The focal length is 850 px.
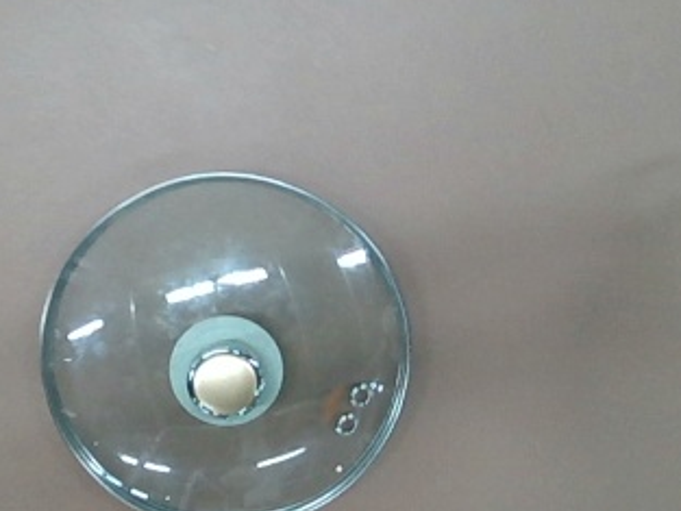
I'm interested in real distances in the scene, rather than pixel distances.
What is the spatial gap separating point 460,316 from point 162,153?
0.711 ft

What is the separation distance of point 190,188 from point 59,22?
12.7 cm

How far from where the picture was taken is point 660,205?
56.2cm

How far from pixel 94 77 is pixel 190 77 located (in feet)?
0.193

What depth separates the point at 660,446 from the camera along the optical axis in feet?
1.919

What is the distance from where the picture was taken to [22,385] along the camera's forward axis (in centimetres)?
53.0

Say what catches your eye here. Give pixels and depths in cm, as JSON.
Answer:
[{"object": "lid", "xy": [227, 349], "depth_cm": 50.6}]

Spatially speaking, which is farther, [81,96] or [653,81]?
[653,81]

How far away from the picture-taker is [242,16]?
1.690ft

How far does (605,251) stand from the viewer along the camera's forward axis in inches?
22.11

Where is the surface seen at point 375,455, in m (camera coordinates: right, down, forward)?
(0.022, 0.132, 0.556)

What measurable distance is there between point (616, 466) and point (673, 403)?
0.182ft

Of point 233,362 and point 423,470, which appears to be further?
point 423,470

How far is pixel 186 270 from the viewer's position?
530mm

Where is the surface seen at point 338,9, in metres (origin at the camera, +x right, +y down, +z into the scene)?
(-0.003, -0.147, 0.522)

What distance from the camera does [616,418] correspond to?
22.78 inches

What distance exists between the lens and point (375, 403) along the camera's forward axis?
55.3 centimetres
